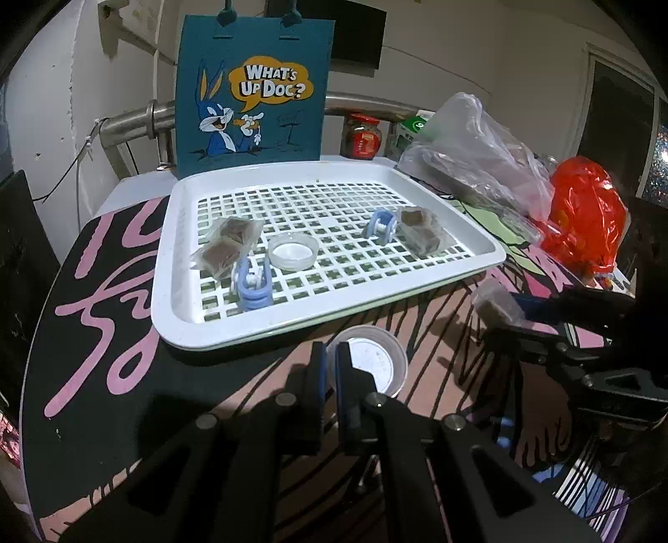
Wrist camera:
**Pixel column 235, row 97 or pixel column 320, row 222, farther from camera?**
pixel column 235, row 97

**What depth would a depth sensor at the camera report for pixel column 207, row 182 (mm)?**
277

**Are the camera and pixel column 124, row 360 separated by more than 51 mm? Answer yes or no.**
Yes

